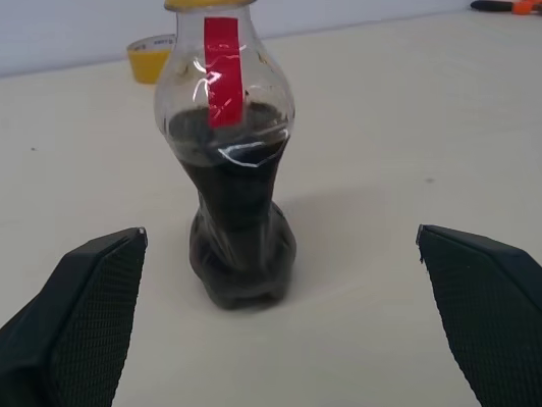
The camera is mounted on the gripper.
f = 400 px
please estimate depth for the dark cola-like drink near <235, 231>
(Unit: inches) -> It's 6.5 in away.
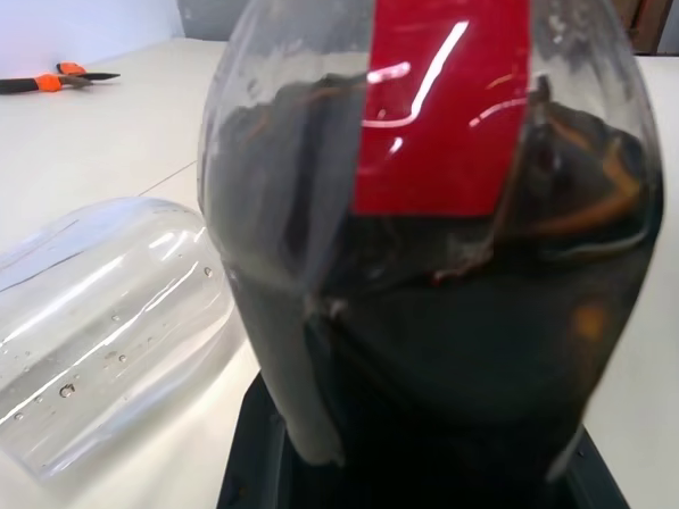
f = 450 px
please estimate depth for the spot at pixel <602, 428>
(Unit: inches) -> It's 5.5 in away.
